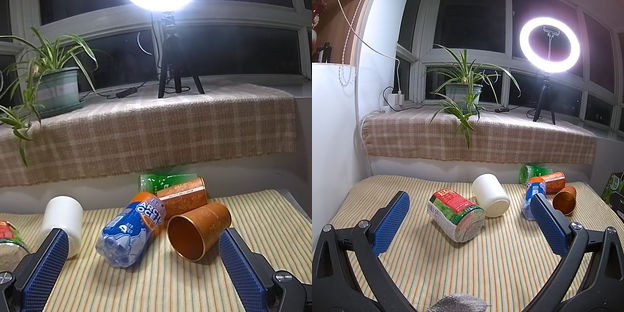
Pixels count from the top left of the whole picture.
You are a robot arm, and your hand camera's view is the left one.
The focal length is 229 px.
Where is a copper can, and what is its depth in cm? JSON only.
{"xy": [182, 197], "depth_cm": 38.0}
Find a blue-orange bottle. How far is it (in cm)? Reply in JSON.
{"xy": [134, 234], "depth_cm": 30.4}
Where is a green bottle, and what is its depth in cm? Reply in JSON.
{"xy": [159, 181], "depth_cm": 44.4}
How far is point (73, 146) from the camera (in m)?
0.458
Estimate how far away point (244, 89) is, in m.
0.508
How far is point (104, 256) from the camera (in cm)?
30.3
